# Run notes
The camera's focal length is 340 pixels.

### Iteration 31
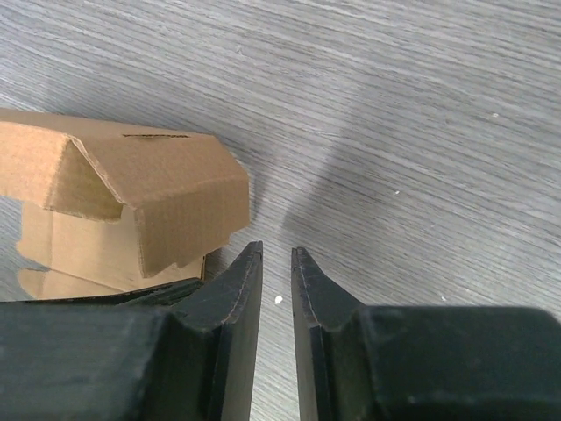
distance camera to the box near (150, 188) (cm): 11.1
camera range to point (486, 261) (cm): 14.8

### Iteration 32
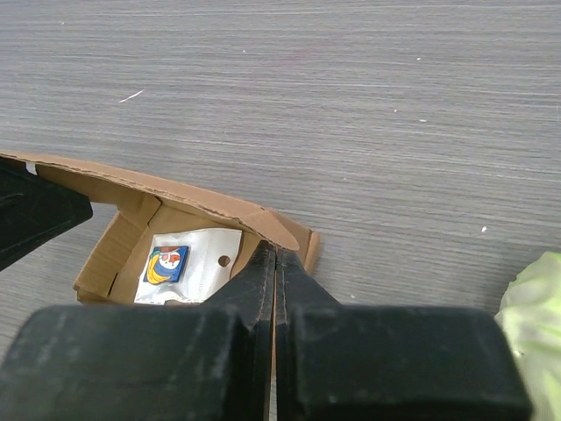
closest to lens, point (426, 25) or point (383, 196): point (383, 196)

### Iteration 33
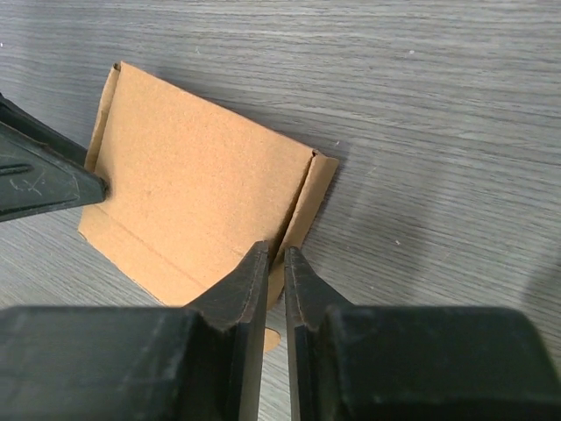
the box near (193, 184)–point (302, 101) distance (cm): 6.7
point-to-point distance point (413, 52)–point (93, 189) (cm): 17.3
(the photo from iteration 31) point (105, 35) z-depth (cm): 19.7
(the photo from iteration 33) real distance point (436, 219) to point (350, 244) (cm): 3.9
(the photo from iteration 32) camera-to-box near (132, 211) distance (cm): 23.0
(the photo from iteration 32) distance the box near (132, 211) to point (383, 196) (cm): 16.9
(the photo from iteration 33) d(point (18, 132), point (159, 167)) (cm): 6.8
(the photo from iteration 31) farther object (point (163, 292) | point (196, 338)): point (163, 292)
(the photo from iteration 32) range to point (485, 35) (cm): 27.7
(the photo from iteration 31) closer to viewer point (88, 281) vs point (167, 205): point (167, 205)
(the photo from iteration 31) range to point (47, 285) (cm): 24.3
